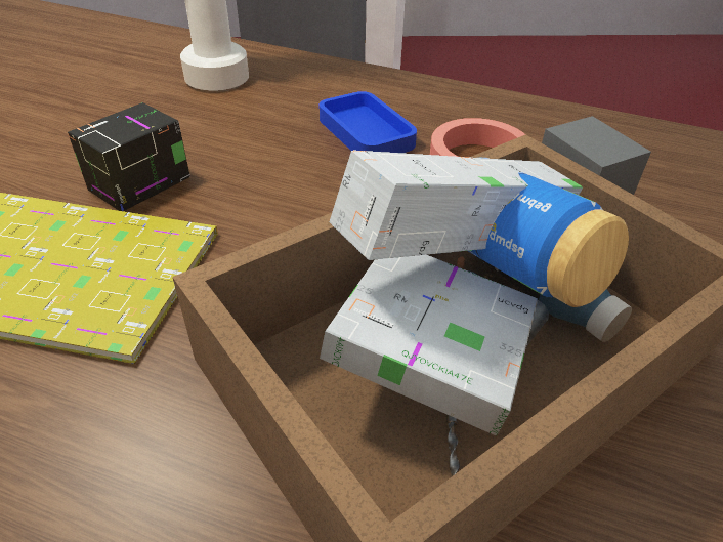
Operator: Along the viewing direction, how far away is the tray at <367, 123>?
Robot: Roughly 62.7 centimeters from the viewpoint.
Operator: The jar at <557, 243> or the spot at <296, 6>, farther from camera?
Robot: The spot at <296, 6> is more distant.
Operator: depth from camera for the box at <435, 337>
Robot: I'd estimate 32.6 centimeters.
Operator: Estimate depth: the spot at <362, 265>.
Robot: Estimated at 41.7 centimeters.
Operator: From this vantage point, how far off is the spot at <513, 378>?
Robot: 31.2 centimeters or so.
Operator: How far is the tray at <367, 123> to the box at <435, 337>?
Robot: Roughly 36.1 centimeters in a straight line.
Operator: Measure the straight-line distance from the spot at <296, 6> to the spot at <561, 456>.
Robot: They're about 244.7 centimeters apart.
